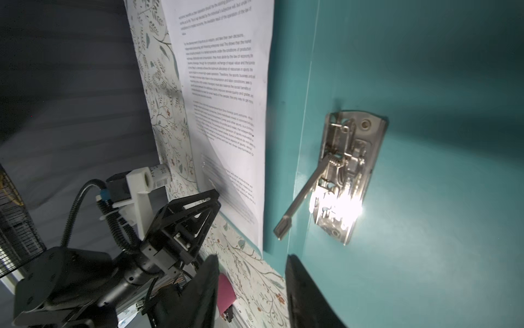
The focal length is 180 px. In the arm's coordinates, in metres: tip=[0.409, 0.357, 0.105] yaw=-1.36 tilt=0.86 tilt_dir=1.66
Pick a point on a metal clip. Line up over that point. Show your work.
Metal clip: pixel (337, 182)
Spot straight below the gripper: (333, 197)
Gap right in the picture ≈ 0.002 m
Gap up in the picture ≈ 0.013 m
Picture right, in the arm's axes = (cos(yaw), sin(yaw)) = (cos(-1.36), sin(-1.36)) = (0.209, -0.978)
Picture up, in the arm's axes = (-sin(yaw), cos(yaw)) = (0.978, 0.209)
Move = gap right · picture right + gap up · picture up = 0.002 · (0.209, -0.978) + 0.013 · (0.978, 0.209) = (0.013, 0.001) m
Target = tip + move = (0.409, 0.357) + (0.013, 0.001) = (0.422, 0.358) m
Length of the move = √(0.013² + 0.001²) = 0.013 m
Lined up before the move (within 0.02 m)? 0.013 < 0.02, so yes
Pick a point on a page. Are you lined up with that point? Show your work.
Page: pixel (221, 33)
Spot straight below the gripper: (333, 197)
Gap right in the picture ≈ -0.142 m
Gap up in the picture ≈ 0.126 m
Picture right, in the arm's axes = (cos(yaw), sin(yaw)) = (cos(-1.36), sin(-1.36)) = (0.209, -0.978)
Picture up, in the arm's axes = (-sin(yaw), cos(yaw)) = (0.978, 0.209)
Move = gap right · picture right + gap up · picture up = -0.142 · (0.209, -0.978) + 0.126 · (0.978, 0.209) = (0.094, 0.165) m
Target = tip + move = (0.409, 0.357) + (0.094, 0.165) = (0.503, 0.522) m
Length of the move = √(0.094² + 0.165²) = 0.190 m
Lined up (within 0.02 m)? 0.190 ≥ 0.02, so no
